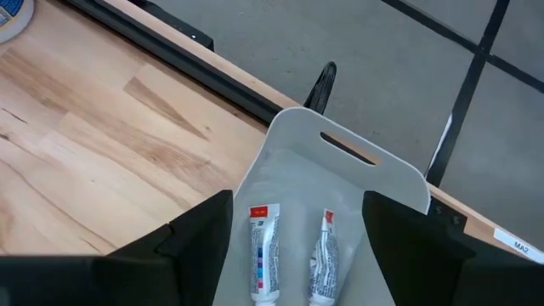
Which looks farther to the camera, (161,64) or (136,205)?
(161,64)

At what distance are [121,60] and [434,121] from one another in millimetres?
1462

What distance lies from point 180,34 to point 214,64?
0.06m

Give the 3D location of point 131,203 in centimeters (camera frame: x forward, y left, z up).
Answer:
(25.7, 13.2, -4.6)

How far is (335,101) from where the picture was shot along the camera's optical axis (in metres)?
1.33

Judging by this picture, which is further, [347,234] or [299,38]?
[299,38]

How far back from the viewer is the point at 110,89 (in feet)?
0.94

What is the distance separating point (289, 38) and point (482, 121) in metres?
1.09

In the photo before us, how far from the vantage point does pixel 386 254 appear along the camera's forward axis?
8.6 centimetres

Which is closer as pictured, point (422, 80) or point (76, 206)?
point (76, 206)

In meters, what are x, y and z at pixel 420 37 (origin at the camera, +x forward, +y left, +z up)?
(1.519, -0.825, 0.648)

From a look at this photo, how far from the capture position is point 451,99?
1.43m

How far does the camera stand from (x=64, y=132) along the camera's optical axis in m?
0.27

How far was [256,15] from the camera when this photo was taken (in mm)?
1411

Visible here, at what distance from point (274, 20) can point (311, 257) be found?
1.39 m

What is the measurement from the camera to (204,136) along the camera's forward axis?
0.29 metres

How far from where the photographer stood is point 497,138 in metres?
1.41

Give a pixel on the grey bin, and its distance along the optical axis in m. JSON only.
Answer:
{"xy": [374, 174], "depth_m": 0.252}
